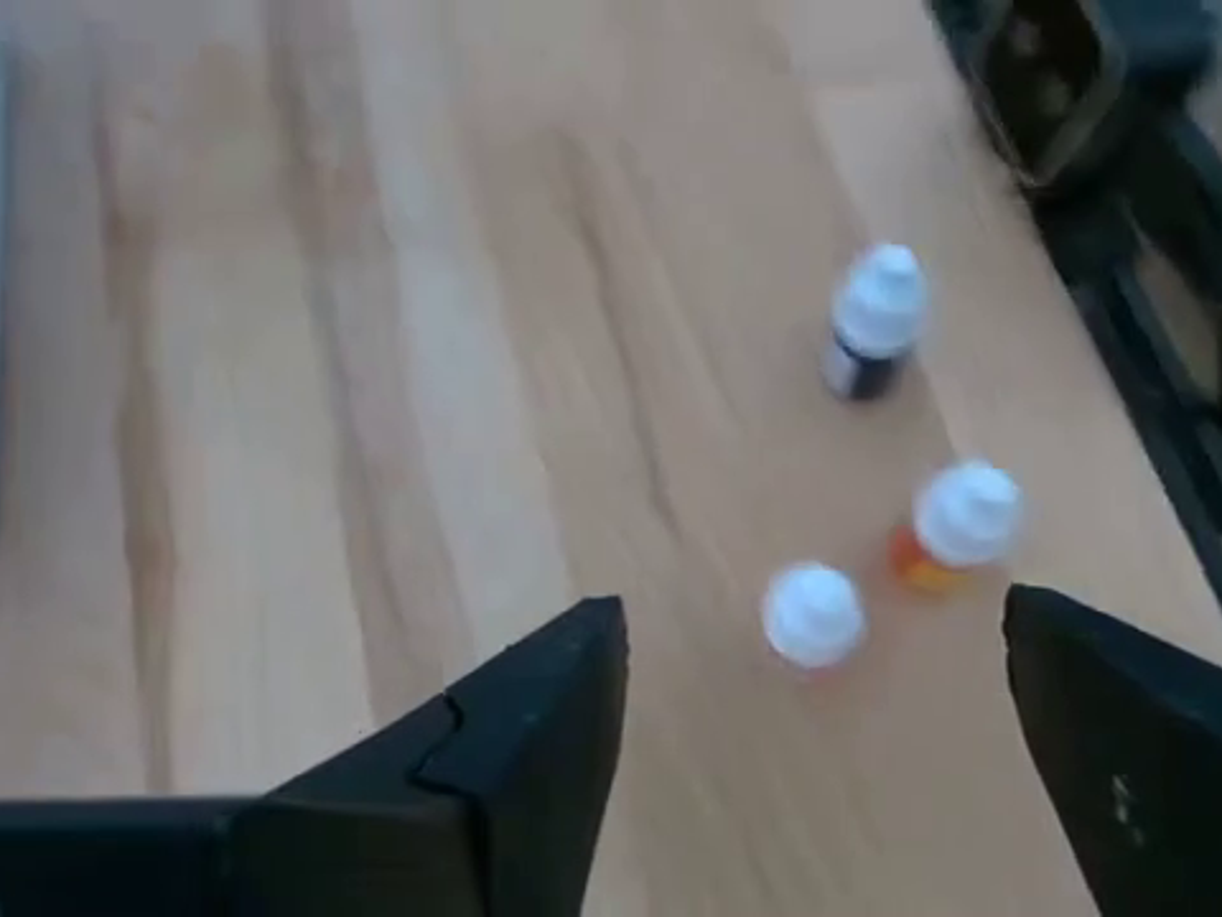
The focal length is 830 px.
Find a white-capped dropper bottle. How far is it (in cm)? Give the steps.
Pixel: (877, 309)
Edges: (833, 315), (919, 329)
Apparent size = √((919 − 833)² + (329 − 315)²) = 87 px
Physical size ≈ 1.7 cm
Distance = focal length × physical size / apparent size = 830 × 1.7 / 87 = 16.2 cm
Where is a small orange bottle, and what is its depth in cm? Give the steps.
Pixel: (958, 536)
Edges: (920, 492), (988, 561)
Apparent size = √((988 − 920)² + (561 − 492)²) = 97 px
Physical size ≈ 1.7 cm
Distance = focal length × physical size / apparent size = 830 × 1.7 / 97 = 14.5 cm
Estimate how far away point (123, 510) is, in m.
0.180
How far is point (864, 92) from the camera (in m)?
0.221
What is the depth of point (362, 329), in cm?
19.5
